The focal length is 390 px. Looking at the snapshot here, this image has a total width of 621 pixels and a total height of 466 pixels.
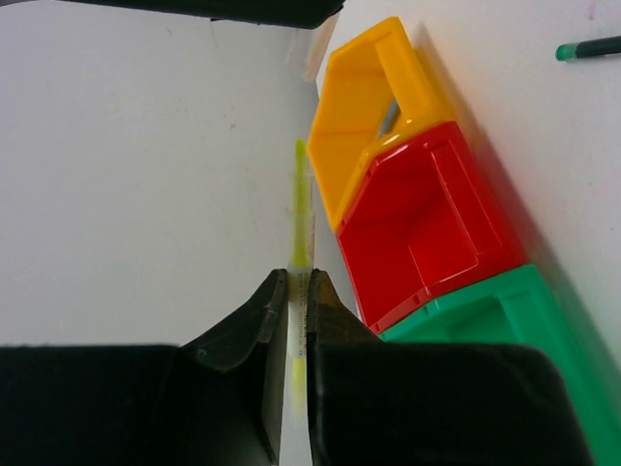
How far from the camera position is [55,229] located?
59.2 centimetres

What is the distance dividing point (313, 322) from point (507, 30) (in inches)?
10.55

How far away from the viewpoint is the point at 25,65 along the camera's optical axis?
0.591m

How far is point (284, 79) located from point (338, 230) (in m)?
0.387

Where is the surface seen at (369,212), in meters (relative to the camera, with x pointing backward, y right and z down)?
(-0.381, 0.057, -0.019)

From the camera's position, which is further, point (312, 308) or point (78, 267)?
point (78, 267)

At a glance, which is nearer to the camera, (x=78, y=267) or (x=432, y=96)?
(x=432, y=96)

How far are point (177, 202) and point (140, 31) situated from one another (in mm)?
284

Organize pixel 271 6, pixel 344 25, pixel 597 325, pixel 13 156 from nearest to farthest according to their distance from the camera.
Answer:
pixel 271 6, pixel 597 325, pixel 344 25, pixel 13 156

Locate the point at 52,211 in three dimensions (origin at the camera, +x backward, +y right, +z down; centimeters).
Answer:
(-59.2, -39.2, -3.2)

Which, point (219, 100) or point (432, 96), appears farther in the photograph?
point (219, 100)

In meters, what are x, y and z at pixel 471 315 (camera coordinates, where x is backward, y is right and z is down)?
(-0.321, 0.133, 0.068)

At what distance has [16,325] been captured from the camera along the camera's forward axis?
573 mm

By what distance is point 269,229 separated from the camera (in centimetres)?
67.7

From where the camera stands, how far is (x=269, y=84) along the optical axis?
681mm

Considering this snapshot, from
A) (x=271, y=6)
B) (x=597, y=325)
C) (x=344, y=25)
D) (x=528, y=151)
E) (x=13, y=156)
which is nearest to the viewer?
(x=271, y=6)

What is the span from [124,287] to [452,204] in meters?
0.532

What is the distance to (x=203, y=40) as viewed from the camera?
65.7 centimetres

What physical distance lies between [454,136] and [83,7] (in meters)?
0.635

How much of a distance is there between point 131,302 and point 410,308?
0.490 m

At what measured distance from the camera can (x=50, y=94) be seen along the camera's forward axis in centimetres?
59.9

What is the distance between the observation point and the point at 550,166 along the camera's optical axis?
24.9 cm

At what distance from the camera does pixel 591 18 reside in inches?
8.26
